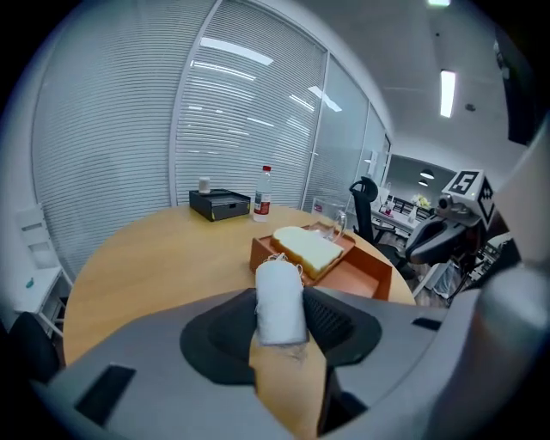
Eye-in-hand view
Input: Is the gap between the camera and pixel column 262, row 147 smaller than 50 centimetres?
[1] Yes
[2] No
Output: [2]
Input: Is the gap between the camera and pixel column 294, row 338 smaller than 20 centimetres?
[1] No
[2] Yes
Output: [2]
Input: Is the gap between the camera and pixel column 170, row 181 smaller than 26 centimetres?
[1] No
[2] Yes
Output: [1]
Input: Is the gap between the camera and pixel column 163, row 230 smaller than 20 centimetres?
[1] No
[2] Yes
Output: [1]
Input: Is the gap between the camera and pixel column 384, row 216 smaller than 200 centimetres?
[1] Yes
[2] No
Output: [1]
